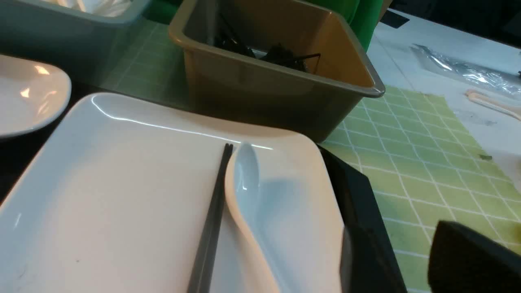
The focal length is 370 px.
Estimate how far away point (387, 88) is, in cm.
63.1
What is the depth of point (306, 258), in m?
0.291
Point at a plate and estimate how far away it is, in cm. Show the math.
Pixel: (122, 195)
Opposite edges: (9, 192), (333, 192)
Size in pixels = 333 - 9 = 324 px
Actual size ≈ 25.1 cm
Depth = focal length * actual size / size in pixels = 370 * 25.1 / 324 = 28.7 cm
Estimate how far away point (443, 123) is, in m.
0.578
